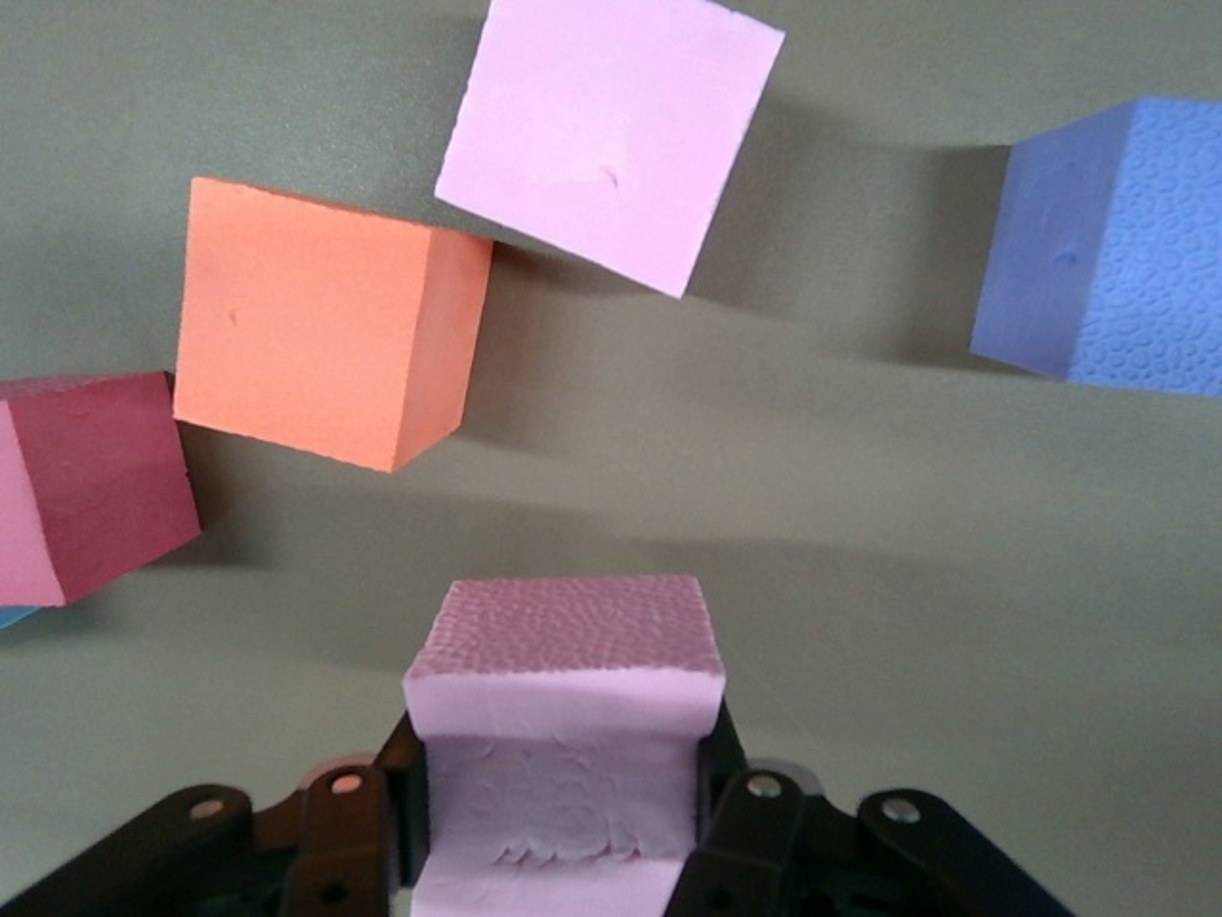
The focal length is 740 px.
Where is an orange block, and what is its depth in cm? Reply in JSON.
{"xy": [333, 316], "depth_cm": 18.0}
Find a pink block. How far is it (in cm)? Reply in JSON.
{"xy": [96, 491], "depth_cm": 22.0}
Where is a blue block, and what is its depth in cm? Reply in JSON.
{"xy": [1100, 295], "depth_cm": 16.4}
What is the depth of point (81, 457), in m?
0.21
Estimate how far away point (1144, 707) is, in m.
0.25
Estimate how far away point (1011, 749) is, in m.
0.26
